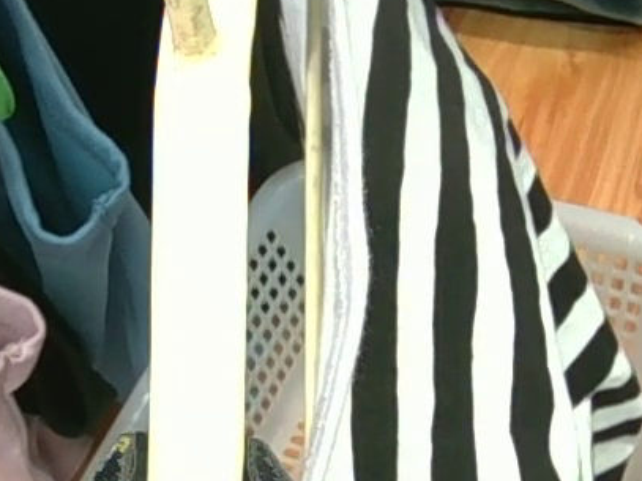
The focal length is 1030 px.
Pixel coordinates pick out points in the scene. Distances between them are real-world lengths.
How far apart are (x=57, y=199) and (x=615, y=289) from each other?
1.008 feet

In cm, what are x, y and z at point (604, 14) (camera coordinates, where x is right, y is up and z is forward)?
(19.2, 15.4, 75.3)

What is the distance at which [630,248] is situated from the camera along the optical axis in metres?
0.54

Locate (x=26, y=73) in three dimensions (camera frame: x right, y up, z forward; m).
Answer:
(-0.107, 0.060, 0.365)

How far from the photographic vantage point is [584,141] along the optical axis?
0.72 meters

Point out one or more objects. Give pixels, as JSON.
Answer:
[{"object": "cream hanger", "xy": [199, 235]}]

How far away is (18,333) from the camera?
35.8cm

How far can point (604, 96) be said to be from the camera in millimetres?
738

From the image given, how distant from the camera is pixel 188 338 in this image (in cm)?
12.3

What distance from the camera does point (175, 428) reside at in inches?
4.65

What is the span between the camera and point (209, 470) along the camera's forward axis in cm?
11.6

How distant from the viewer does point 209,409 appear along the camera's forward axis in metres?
0.12
